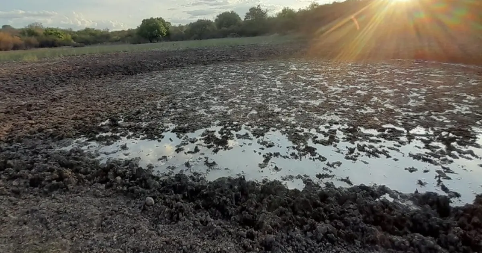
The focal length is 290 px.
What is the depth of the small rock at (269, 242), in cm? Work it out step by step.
Edges: (269, 234), (269, 250)
Actual span ~ 17.8 cm
Span in pixels = 250 - 234 = 16 px
Depth = focal length * actual span / span in pixels = 290 * 17.8 / 16 = 322.6 cm
